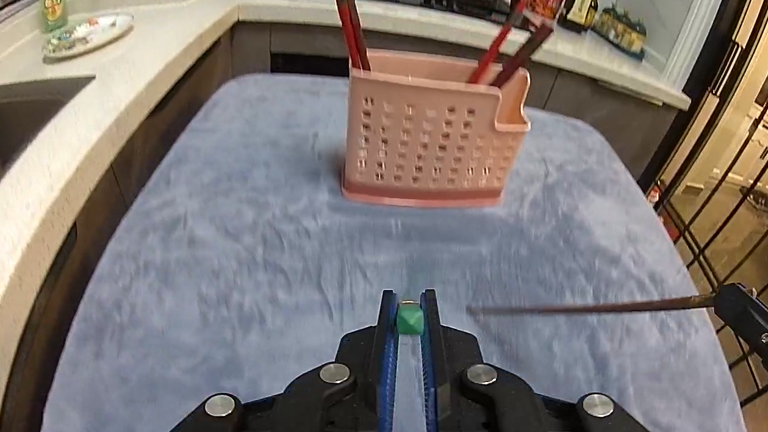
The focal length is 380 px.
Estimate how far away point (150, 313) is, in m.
0.253
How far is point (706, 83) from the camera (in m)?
0.912
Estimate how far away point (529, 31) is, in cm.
88.5
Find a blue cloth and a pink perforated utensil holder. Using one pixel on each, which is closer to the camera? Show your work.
Blue cloth: at (232, 279), depth ≈ 29.9 cm
Pink perforated utensil holder: at (429, 138), depth ≈ 35.3 cm
Compare the depths: 29.9 < 35.3
Closer to the camera: blue cloth
